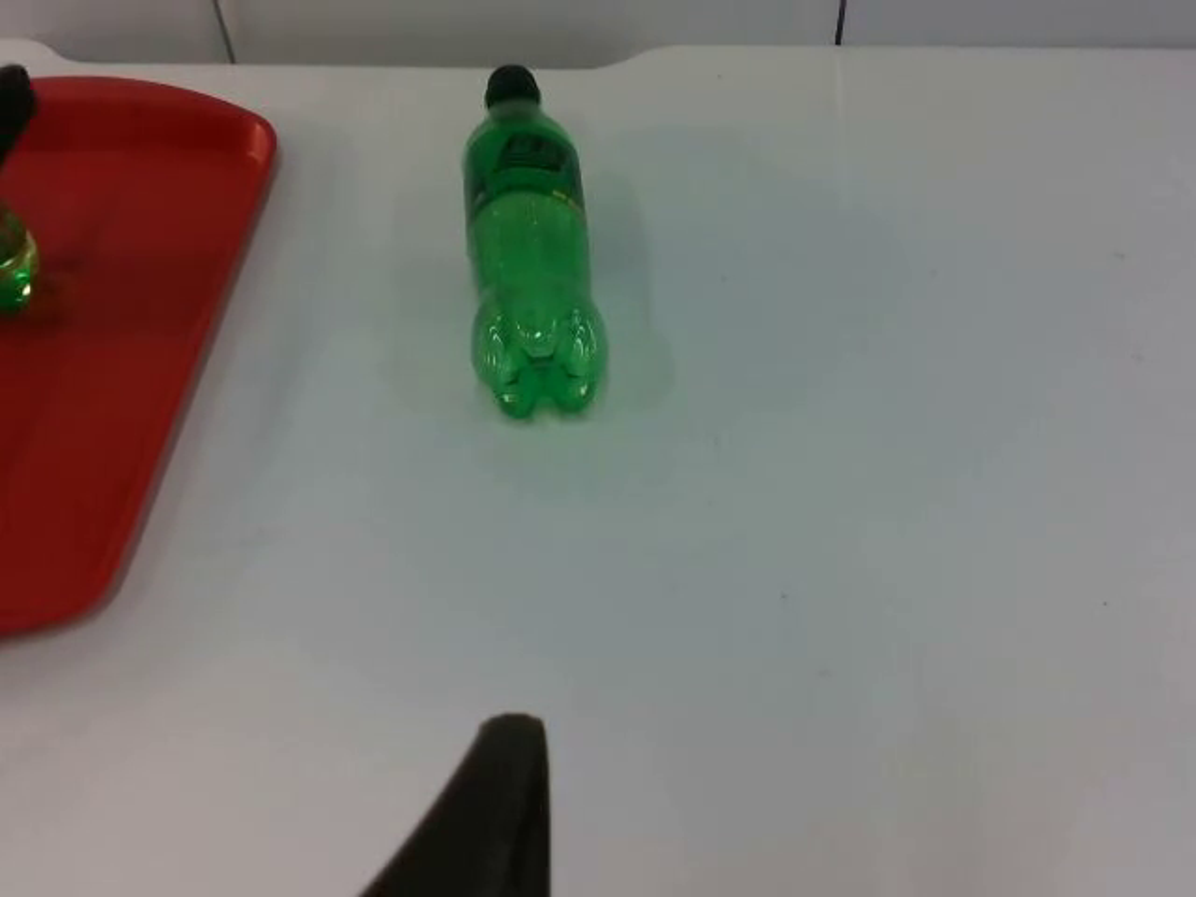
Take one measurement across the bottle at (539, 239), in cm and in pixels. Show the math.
Real size ~ 5.6 cm
Edges: (469, 243), (587, 237)
Apparent size = sqrt((587 - 469)**2 + (243 - 237)**2) = 118 px
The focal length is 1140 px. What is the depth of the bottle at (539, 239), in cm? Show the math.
Depth = focal length * real size / apparent size = 1140 * 5.6 / 118 = 54.1 cm
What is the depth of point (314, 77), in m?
0.721
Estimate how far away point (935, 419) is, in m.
0.515
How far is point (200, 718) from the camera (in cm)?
43.3
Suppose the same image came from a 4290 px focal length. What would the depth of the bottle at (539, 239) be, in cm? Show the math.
Depth = focal length * real size / apparent size = 4290 * 5.6 / 118 = 203.6 cm
